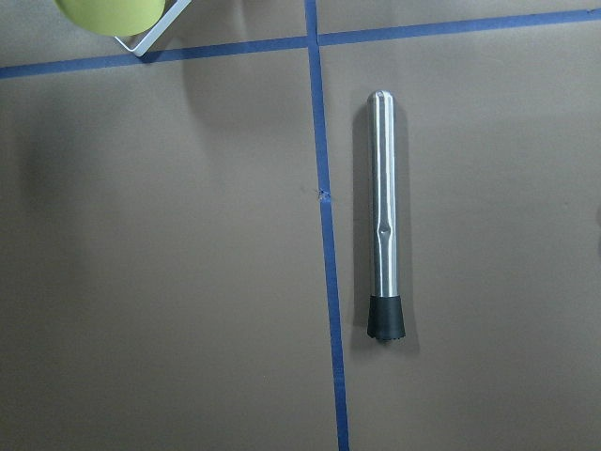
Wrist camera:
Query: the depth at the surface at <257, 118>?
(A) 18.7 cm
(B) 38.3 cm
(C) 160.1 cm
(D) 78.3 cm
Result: B
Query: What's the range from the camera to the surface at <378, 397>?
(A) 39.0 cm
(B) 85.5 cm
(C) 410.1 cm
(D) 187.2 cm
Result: A
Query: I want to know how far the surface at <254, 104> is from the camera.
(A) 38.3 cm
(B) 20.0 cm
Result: A
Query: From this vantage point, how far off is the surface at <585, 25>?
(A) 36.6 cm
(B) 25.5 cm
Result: A
